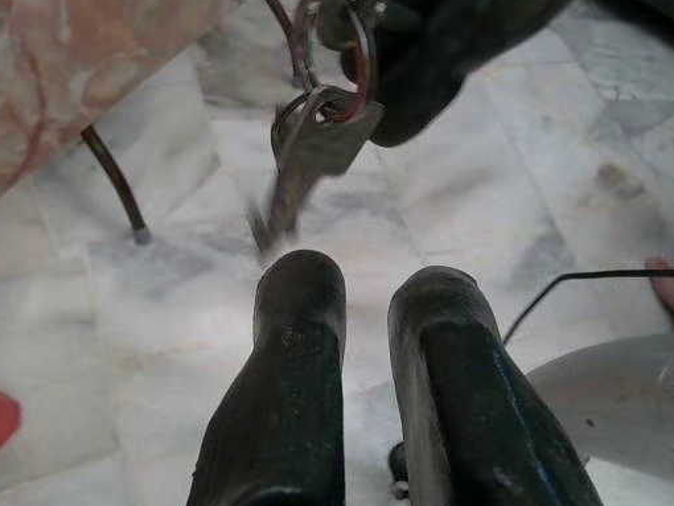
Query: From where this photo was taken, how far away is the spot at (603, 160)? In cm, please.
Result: 127.2cm
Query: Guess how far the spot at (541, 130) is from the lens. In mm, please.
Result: 1268mm
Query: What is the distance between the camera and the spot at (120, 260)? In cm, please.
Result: 87.4cm
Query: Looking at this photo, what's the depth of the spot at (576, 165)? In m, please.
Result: 1.241m
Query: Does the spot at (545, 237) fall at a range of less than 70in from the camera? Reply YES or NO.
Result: YES
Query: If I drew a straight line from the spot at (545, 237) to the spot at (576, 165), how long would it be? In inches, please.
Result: 9.7in
